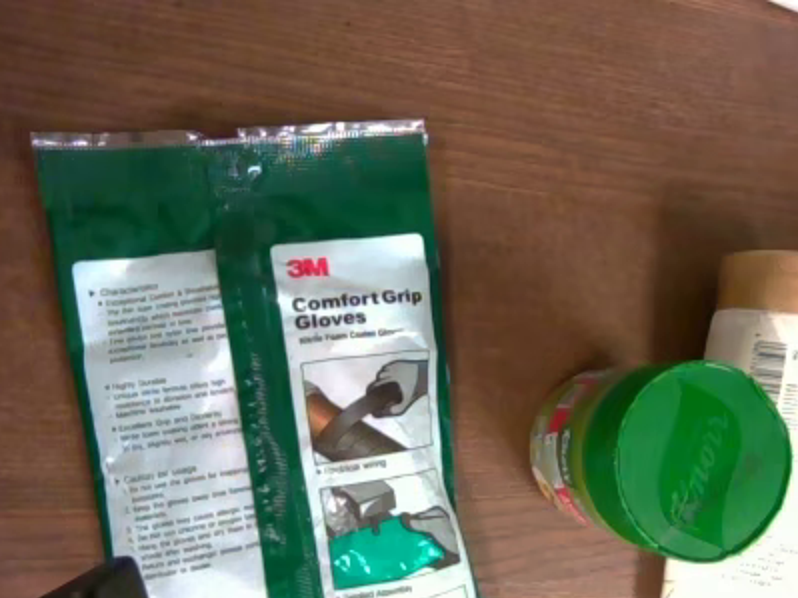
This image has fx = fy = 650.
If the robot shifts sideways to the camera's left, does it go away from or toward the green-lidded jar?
Away from.

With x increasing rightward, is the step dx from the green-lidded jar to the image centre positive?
No.

